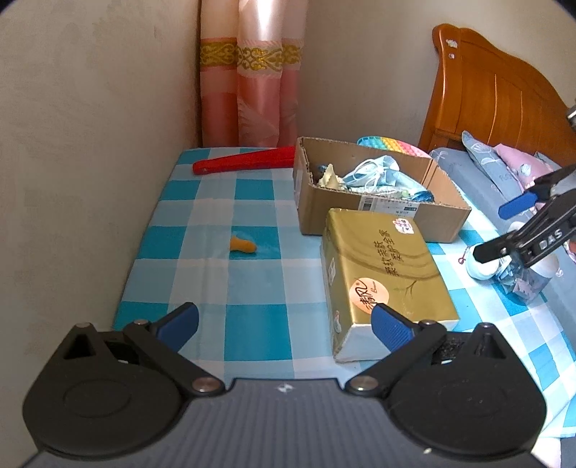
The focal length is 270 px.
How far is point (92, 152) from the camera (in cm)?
16.7
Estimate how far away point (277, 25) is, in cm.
37.8
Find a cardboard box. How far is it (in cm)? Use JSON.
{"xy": [441, 220], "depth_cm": 29.6}
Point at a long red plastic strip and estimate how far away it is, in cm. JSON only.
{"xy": [277, 158], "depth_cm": 43.0}
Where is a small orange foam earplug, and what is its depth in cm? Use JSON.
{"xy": [237, 244], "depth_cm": 28.0}
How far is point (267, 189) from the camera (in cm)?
38.1
